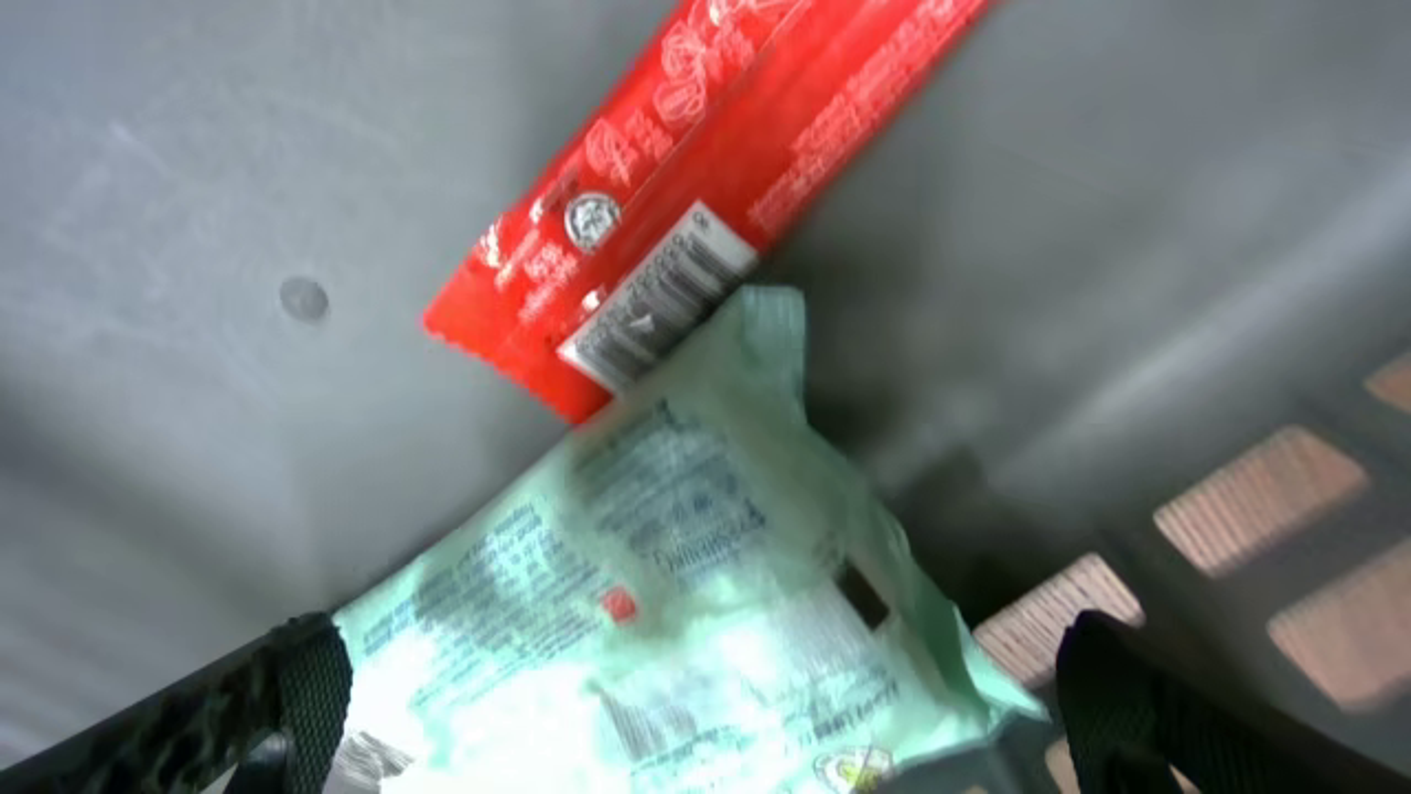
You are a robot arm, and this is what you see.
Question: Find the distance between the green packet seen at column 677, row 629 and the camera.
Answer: The depth is 10.9 centimetres.

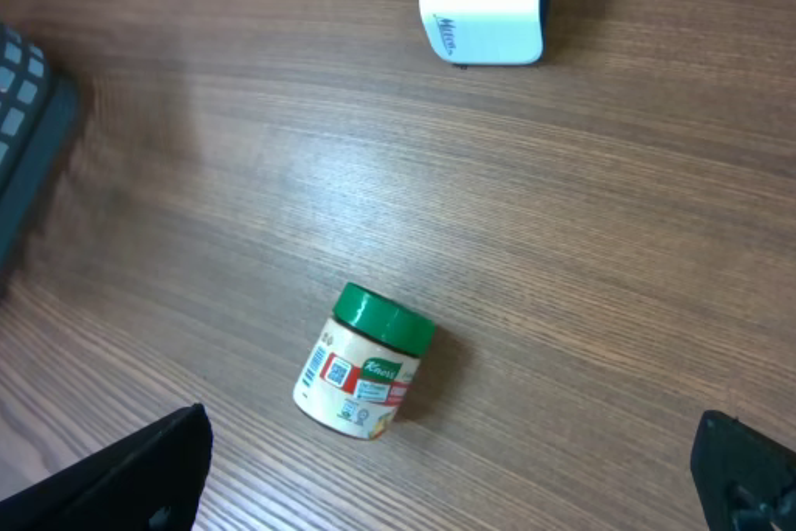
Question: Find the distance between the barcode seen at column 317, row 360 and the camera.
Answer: The depth is 30.8 centimetres.

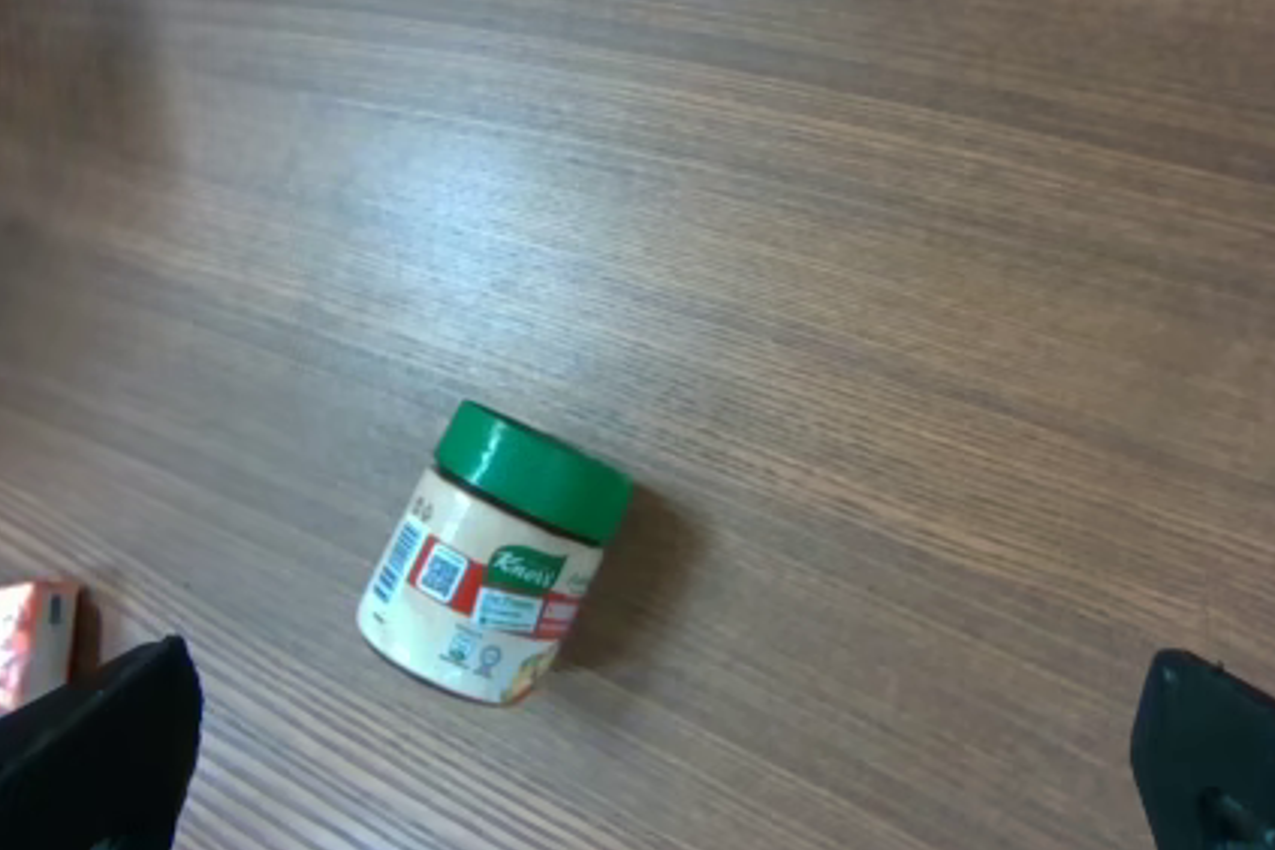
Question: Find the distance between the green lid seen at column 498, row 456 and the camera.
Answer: The depth is 30.3 centimetres.

